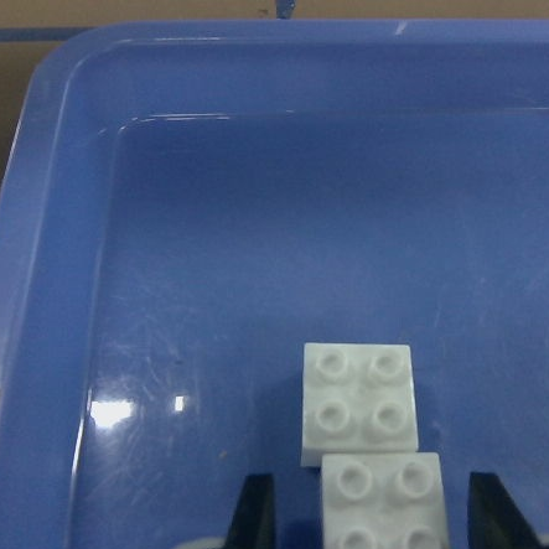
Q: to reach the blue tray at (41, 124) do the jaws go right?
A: no
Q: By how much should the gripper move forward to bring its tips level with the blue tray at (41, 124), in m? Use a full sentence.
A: Depth-wise, along the approach, the blue tray at (41, 124) lies in front of the fingers by 0.051 metres.
